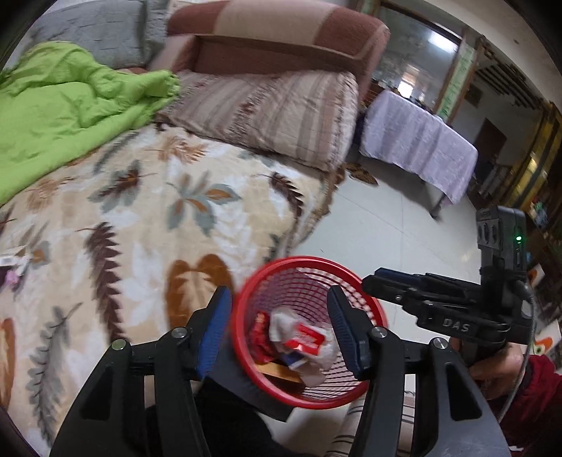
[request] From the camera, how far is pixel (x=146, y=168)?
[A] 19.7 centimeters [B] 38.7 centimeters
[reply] [B] 38.7 centimeters
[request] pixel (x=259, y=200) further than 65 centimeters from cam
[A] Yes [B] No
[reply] [B] No
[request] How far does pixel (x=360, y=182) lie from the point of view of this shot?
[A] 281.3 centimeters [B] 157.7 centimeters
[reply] [B] 157.7 centimeters
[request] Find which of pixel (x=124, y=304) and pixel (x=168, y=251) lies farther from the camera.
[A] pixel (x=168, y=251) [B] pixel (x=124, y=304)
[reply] [A] pixel (x=168, y=251)
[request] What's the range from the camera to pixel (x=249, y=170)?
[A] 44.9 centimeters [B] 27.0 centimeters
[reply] [A] 44.9 centimeters
